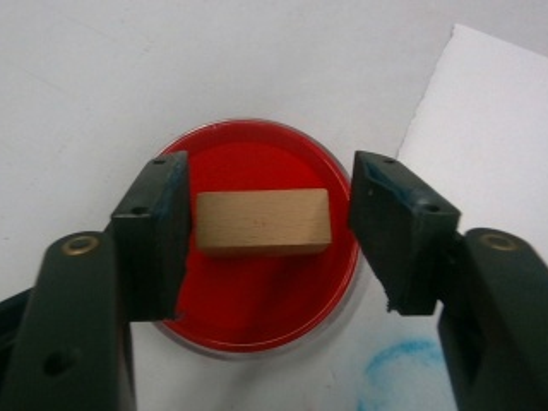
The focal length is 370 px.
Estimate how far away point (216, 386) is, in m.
0.121
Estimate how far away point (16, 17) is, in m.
0.161
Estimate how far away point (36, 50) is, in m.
0.156
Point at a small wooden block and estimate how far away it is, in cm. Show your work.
Location: (252, 223)
Opposite edges: (195, 225), (329, 220)
Size in the image = √((329 − 195)² + (225 − 220)²) = 134 px
True size ≈ 3.3 cm
Distance from the camera = focal length × true size ÷ size in the image = 370 × 3.3 ÷ 134 = 9.1 cm
